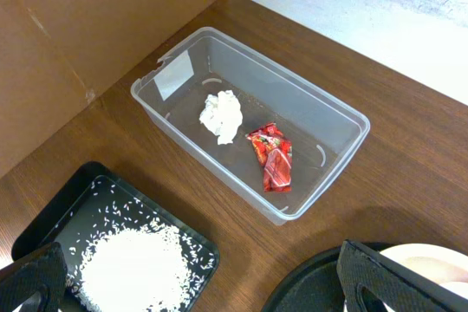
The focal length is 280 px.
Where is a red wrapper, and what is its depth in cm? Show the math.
Position in the image: (271, 146)
Endpoints: (264, 126), (286, 191)
Span in pixels = √((286 − 264)² + (191 − 126)²) = 69 px
Physical span ≈ 11.2 cm
Distance from the camera = focal length × physical span ÷ span in pixels = 280 × 11.2 ÷ 69 = 45.4 cm
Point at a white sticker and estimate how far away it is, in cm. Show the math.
Position in the image: (178, 72)
Endpoints: (157, 90), (190, 61)
Span in pixels = √((190 − 157)² + (90 − 61)²) = 44 px
Physical span ≈ 8.0 cm
Distance from the camera = focal length × physical span ÷ span in pixels = 280 × 8.0 ÷ 44 = 50.9 cm
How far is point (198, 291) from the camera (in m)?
0.390
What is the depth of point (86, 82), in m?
0.526
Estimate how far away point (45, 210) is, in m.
0.432
